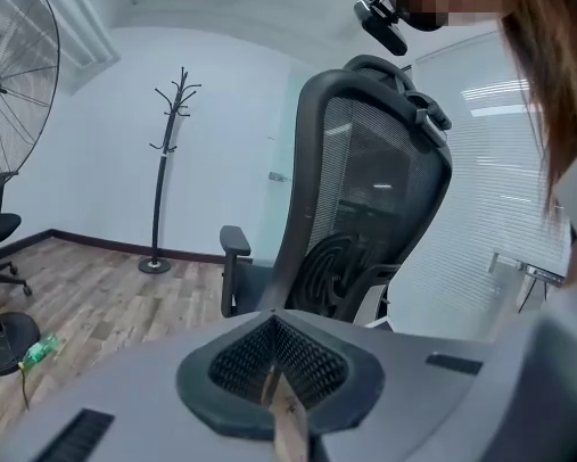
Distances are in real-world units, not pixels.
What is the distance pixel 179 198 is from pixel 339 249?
5.187 ft

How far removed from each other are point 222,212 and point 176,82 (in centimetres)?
141.7

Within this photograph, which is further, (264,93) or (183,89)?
(264,93)

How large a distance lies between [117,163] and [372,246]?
205.8 centimetres

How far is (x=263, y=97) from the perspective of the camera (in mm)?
1459

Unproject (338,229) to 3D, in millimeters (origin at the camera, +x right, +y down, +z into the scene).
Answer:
(105, -3, 357)

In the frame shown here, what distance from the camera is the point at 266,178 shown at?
1675mm

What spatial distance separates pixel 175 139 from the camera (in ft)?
4.155

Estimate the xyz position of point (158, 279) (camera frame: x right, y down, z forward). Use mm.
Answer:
(-1035, 410, 1138)

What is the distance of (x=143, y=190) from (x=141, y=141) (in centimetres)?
47.8

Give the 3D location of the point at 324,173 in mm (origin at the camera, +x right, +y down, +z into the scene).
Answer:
(62, -96, 277)

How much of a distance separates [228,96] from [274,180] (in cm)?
99.0

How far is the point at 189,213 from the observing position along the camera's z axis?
1484 mm

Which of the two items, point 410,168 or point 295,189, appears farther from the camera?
point 410,168

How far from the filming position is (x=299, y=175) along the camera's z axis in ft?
0.877

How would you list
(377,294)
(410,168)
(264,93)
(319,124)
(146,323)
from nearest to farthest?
(319,124)
(410,168)
(377,294)
(146,323)
(264,93)

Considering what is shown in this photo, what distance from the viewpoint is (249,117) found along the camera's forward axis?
146.5 centimetres

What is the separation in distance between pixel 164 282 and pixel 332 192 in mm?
1418

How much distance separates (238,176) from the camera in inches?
61.83

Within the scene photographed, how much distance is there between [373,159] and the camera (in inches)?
11.38

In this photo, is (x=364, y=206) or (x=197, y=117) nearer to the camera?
(x=364, y=206)

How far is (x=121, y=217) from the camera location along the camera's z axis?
122.1 cm

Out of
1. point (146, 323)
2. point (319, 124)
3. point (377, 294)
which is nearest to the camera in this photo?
point (319, 124)
